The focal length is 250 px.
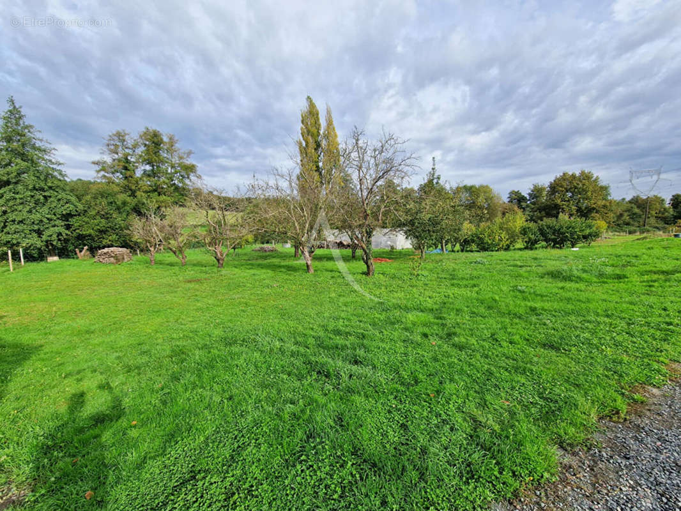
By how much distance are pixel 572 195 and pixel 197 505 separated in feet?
147

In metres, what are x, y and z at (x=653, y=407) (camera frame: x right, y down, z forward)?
(3.28, 1.59, 2.62)

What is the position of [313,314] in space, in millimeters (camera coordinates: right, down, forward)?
(-654, 1457, 6188)

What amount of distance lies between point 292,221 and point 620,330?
39.6 ft

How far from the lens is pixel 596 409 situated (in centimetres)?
262

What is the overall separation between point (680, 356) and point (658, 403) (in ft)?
5.30

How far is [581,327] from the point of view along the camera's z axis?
4.54 m

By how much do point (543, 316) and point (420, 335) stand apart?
9.04 feet

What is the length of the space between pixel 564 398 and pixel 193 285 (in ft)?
39.2

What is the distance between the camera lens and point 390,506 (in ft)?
5.99

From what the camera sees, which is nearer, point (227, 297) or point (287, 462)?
point (287, 462)

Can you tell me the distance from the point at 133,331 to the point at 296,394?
4.75 metres

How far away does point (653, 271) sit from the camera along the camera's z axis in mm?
7836

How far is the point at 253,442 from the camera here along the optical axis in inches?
94.0

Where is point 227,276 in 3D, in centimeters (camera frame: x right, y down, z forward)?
(-585, 107, 1294)

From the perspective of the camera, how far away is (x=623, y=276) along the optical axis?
7684 mm

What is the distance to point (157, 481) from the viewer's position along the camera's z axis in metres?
2.06

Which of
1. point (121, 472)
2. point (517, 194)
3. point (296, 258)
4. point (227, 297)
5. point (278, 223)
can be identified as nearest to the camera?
point (121, 472)

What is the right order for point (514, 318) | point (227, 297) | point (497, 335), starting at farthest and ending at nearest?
point (227, 297)
point (514, 318)
point (497, 335)

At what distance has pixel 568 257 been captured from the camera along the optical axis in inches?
485

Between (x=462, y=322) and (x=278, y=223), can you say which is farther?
(x=278, y=223)

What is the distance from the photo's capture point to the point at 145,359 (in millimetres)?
4203

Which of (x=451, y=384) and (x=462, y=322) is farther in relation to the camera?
(x=462, y=322)
